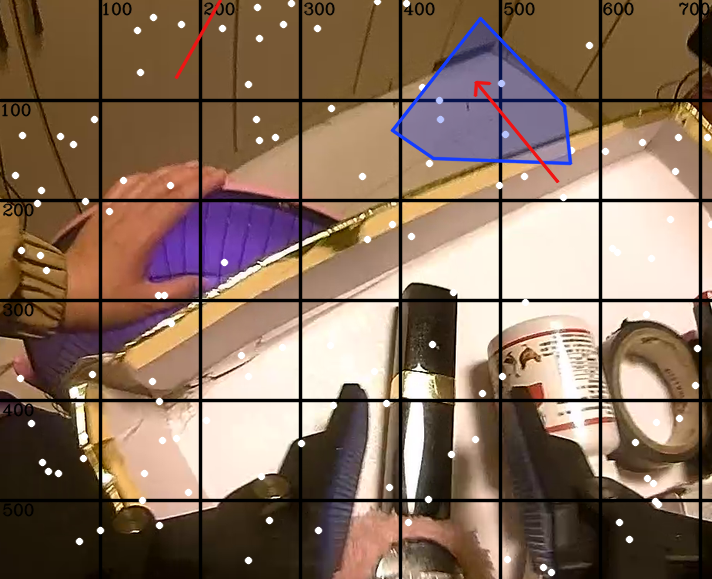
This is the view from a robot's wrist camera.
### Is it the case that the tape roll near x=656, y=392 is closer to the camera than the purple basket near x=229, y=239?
Yes.

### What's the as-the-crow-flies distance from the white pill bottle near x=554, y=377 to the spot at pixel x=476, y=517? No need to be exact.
~51mm.

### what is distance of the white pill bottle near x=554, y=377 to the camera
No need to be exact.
~121mm.

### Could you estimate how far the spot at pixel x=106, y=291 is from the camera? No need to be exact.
~282mm.

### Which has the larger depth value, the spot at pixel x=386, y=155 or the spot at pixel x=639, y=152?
The spot at pixel x=386, y=155.

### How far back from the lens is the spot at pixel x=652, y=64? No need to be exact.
~1171mm.

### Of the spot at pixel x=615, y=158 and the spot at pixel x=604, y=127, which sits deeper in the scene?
The spot at pixel x=615, y=158.

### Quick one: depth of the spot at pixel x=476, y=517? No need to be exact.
~131mm.

